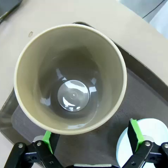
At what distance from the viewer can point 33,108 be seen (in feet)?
0.335

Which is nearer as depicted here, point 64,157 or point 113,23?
point 64,157

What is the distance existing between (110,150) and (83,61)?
7.46 inches

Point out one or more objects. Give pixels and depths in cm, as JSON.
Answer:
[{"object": "light blue bowl", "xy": [155, 129], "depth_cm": 19.3}]

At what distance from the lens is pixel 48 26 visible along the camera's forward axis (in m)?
0.278

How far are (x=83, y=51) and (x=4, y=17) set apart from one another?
0.977 feet

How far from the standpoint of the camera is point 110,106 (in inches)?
3.88

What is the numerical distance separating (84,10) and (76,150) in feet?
1.087

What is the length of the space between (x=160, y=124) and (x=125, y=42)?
200mm

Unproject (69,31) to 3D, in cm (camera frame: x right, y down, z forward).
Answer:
(-1.3, -4.6, 10.5)

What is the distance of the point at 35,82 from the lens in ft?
0.427

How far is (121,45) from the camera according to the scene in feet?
0.924

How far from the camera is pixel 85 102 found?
0.221m

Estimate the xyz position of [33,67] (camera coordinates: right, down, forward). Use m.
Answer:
(-0.049, -0.016, 0.116)

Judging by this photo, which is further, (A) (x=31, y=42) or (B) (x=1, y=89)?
(B) (x=1, y=89)

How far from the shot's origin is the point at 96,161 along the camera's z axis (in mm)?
226

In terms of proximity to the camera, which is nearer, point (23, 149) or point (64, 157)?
point (23, 149)

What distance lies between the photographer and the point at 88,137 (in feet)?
0.769
